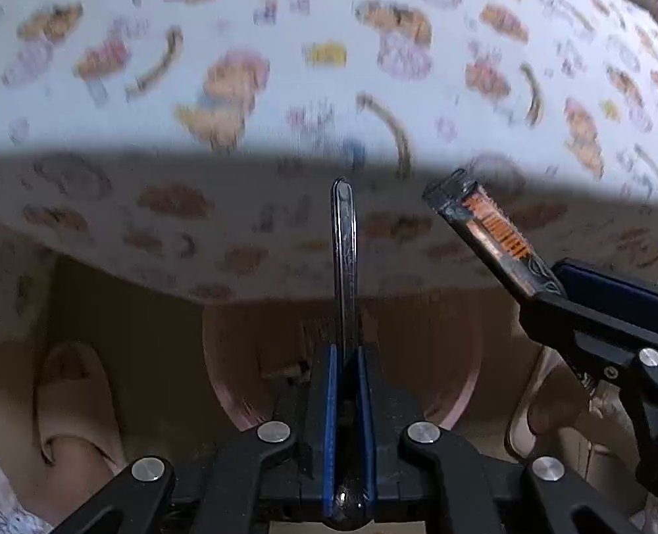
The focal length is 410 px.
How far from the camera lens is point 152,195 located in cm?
15.2

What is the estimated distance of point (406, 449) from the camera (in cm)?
7.6

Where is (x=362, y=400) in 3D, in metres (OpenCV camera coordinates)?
(0.008, 0.032, 0.093)

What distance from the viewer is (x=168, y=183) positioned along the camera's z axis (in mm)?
144

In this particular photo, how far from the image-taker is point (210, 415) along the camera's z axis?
0.493 metres

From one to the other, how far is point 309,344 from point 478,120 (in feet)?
1.346

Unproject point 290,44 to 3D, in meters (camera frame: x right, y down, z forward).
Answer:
(-0.016, -0.092, 0.148)

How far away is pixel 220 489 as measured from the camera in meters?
0.064

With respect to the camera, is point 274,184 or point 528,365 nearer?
point 274,184

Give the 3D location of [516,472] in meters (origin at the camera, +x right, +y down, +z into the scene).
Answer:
(0.038, 0.043, 0.070)

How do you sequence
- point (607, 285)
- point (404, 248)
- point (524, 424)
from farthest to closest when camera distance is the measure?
1. point (524, 424)
2. point (404, 248)
3. point (607, 285)

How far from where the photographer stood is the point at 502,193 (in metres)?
0.160

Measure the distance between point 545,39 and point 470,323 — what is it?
0.833 feet

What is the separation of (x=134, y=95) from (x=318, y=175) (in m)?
0.077

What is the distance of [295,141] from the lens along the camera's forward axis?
5.33 inches

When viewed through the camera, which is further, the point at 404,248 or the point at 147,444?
the point at 147,444

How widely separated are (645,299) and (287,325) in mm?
453

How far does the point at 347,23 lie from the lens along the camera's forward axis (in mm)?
158

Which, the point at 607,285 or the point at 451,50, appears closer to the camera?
the point at 607,285

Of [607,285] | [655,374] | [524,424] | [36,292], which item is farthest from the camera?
[524,424]

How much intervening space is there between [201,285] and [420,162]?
0.593 feet

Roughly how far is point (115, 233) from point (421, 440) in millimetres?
178

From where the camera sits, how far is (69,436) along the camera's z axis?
383mm
